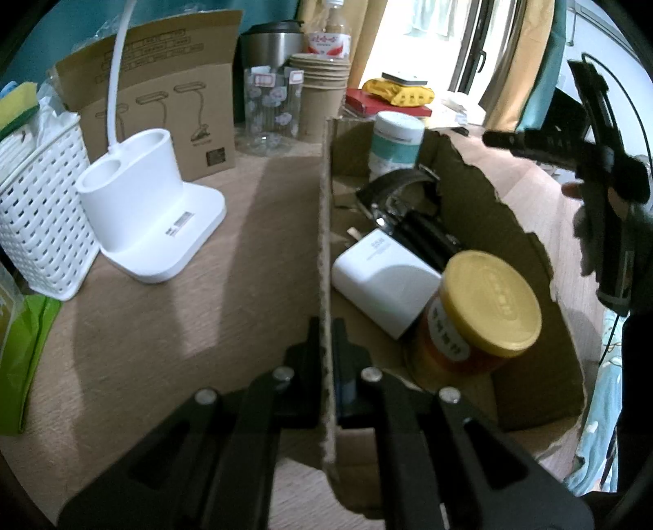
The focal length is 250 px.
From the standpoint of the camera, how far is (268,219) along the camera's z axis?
201mm

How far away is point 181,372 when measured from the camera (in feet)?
0.38

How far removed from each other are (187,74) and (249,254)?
0.17 m

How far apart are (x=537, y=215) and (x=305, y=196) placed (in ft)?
1.16

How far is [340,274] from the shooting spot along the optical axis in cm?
14.5

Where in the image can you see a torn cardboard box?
(325, 228)

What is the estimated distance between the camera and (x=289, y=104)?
0.23 m

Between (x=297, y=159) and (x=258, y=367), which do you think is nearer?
(x=258, y=367)

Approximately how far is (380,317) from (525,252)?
0.10 m

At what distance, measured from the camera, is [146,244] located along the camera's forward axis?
6.04 inches

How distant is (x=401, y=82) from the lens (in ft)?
1.09

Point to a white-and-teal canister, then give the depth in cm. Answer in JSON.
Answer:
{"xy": [396, 142], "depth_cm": 17.9}

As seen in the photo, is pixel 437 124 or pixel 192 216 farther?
pixel 437 124

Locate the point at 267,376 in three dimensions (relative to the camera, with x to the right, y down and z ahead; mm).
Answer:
(-19, 38, 76)

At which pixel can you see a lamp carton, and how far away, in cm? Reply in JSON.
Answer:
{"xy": [160, 98], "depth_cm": 14.5}

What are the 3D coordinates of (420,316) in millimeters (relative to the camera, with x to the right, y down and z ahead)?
(52, 28, 125)

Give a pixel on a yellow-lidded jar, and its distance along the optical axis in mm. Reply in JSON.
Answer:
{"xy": [477, 314], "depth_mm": 86}

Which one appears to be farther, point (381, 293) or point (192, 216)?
point (192, 216)

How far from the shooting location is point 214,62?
0.493ft

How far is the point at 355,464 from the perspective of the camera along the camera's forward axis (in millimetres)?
97

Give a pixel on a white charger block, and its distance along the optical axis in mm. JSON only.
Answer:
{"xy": [383, 277], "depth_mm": 139}

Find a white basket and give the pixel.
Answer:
[36,212]

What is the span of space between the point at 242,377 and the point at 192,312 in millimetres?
53
